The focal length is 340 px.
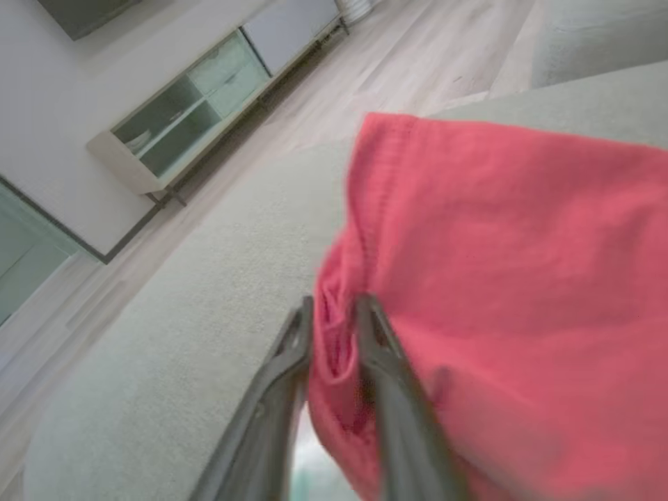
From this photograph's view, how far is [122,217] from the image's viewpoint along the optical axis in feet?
6.575

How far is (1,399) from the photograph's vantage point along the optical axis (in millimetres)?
1491

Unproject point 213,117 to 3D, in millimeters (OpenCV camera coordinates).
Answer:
(-697, -767, 2036)

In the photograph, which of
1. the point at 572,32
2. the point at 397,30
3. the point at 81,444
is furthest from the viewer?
the point at 397,30

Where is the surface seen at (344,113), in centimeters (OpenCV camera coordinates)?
(4.6, -61.2, 159.4)

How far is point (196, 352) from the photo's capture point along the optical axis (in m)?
0.236

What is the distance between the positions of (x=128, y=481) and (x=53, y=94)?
2.228 meters

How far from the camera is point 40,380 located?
4.553 ft

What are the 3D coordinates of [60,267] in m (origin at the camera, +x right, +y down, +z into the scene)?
(-1.932, 0.118, 2.367)

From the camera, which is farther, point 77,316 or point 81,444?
point 77,316

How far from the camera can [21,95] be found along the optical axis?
65.19 inches

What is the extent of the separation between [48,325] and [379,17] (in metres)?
3.041

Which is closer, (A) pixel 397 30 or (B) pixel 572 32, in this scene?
(B) pixel 572 32

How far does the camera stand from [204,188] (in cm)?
195.6

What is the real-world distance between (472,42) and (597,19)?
4.008ft

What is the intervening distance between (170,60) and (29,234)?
1404mm

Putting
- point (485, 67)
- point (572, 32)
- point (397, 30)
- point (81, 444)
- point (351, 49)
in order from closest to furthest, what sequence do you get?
1. point (81, 444)
2. point (572, 32)
3. point (485, 67)
4. point (397, 30)
5. point (351, 49)

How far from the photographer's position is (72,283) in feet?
6.989

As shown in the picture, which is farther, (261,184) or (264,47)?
(264,47)

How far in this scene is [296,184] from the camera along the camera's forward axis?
358mm

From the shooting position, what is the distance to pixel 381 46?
2.070 m

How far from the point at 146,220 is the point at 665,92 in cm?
236.2

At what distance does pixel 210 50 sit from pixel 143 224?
1077 mm
